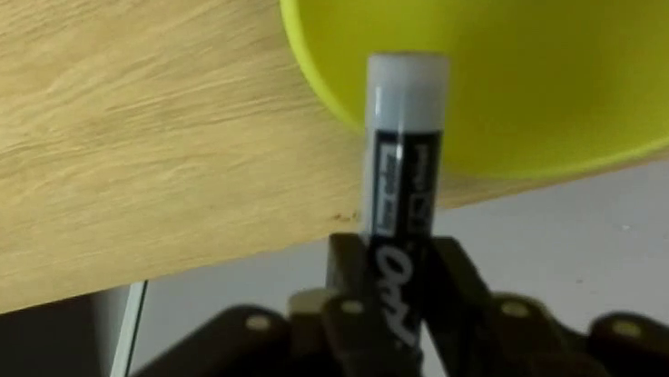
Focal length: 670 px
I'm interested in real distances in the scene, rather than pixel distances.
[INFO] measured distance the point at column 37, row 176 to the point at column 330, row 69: 225 millimeters.
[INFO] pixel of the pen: column 408, row 104
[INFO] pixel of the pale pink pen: No pale pink pen in view.
